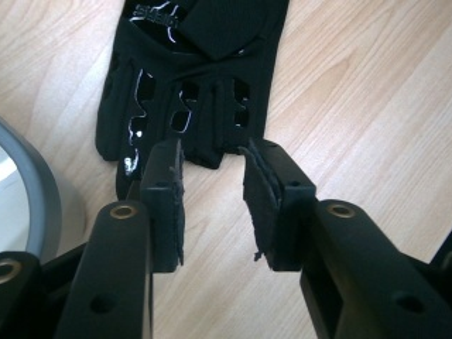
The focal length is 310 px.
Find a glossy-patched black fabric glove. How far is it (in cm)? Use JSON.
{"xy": [195, 78], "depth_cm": 17.7}
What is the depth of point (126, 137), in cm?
16.9
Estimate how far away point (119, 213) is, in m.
0.078
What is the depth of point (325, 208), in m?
0.077
